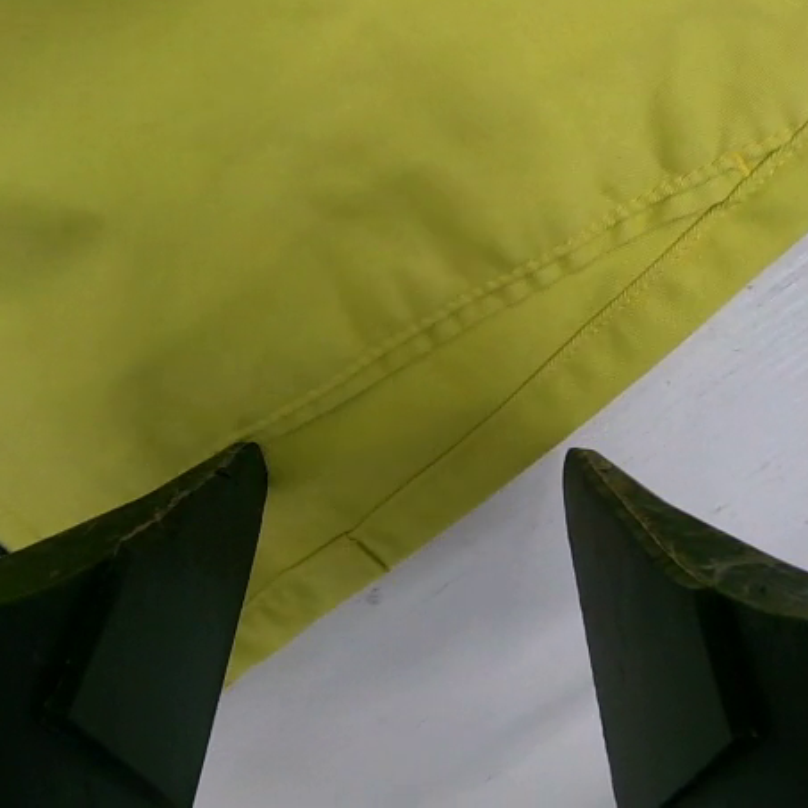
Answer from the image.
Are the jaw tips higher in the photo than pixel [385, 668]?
Yes.
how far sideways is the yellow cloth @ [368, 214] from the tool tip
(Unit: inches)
Measured left/right from the fingertips, the yellow cloth sits 0.3 inches to the left.
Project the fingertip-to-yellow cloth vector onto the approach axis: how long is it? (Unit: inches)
The gripper's remaining advance to be level with the yellow cloth is 1.0 inches.
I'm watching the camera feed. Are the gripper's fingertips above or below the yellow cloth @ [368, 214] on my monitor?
In the photo, the gripper's fingertips are below the yellow cloth @ [368, 214].
